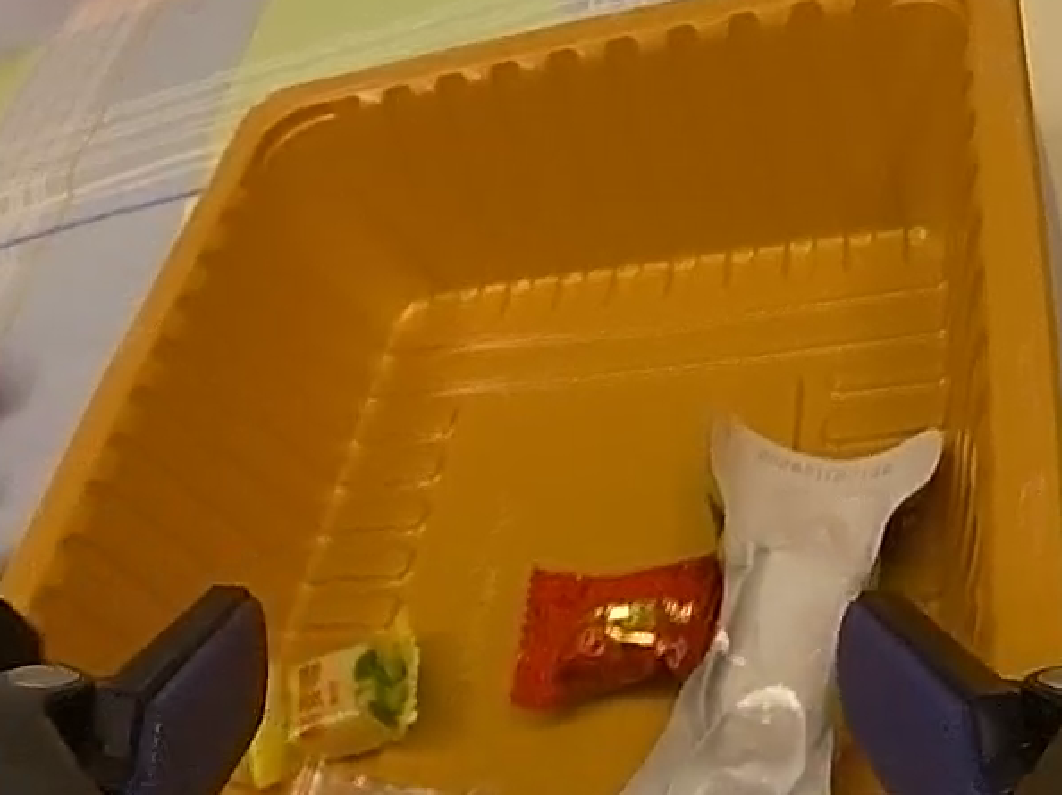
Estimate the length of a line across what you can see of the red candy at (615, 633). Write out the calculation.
True size ~ 2.3 cm
Endpoints: (611, 577), (620, 689)
Size in the image = sqrt((620 - 611)**2 + (689 - 577)**2) = 112 px
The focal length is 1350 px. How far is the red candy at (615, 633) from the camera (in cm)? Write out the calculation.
Depth = focal length * true size / size in the image = 1350 * 2.3 / 112 = 27.7 cm
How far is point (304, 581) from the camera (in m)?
0.328
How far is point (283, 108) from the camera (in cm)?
37.4
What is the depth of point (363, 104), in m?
0.365
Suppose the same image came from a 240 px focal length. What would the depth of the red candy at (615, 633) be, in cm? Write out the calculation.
Depth = focal length * true size / size in the image = 240 * 2.3 / 112 = 4.9 cm
